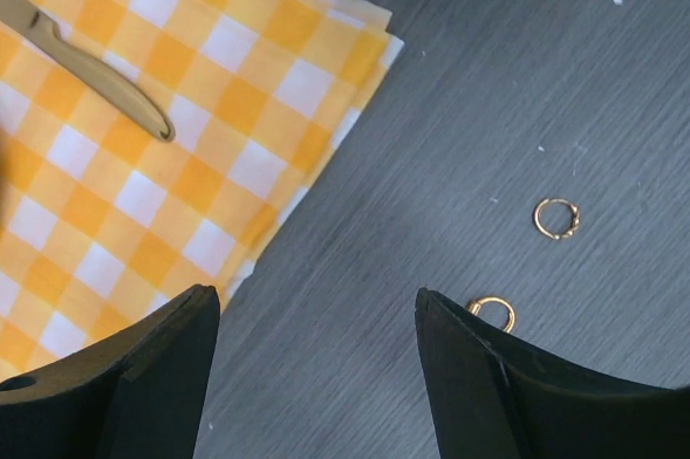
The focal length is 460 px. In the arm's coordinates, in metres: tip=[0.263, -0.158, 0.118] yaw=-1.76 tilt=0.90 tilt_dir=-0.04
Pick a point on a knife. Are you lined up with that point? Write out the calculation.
Knife: pixel (5, 5)
Spot straight below the gripper: (352, 273)
Error right in the image ≈ -0.208 m
Error up in the image ≈ 0.160 m
Image right, in the arm's axes = (cos(yaw), sin(yaw)) = (cos(-1.76), sin(-1.76)) = (-0.188, -0.982)
Image up, in the arm's axes = (-sin(yaw), cos(yaw)) = (0.982, -0.188)
Move = error right * image right + error up * image up = -0.208 * (-0.188, -0.982) + 0.160 * (0.982, -0.188) = (0.196, 0.174) m
New position = tip + move = (0.263, -0.158) + (0.196, 0.174) = (0.459, 0.016) m
Distance to move = sqrt(0.196^2 + 0.174^2) = 0.262 m
Lined up (within 0.02 m)? 0.262 >= 0.02, so no
